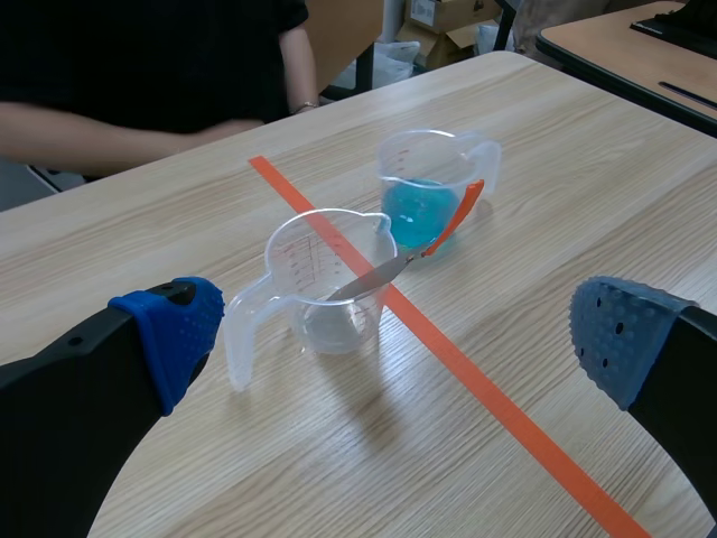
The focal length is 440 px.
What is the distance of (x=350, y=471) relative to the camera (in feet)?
0.973

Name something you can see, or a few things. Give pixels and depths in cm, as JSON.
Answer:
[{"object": "orange-red handle", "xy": [458, 215], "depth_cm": 41.8}]

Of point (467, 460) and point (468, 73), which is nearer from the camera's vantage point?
point (467, 460)

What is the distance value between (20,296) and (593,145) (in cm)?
65.5

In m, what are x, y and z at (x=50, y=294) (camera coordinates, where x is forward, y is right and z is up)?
(0.382, -0.273, -0.015)

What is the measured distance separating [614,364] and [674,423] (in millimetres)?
15

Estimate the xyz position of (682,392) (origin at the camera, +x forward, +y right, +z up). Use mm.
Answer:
(79, 58, -21)

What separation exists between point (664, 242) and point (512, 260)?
17.1cm

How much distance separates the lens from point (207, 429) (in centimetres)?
31.1

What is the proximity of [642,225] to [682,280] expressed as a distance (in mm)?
78

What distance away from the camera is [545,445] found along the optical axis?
0.312 m

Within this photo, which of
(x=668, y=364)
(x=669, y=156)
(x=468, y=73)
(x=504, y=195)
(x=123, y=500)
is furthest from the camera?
(x=468, y=73)

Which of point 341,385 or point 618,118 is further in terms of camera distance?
point 618,118

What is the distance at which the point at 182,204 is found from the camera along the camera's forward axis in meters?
0.466

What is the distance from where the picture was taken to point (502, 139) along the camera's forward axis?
0.570m

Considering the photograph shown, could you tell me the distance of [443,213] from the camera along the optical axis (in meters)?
0.407

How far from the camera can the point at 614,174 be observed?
0.528 m

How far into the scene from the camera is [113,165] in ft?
2.185
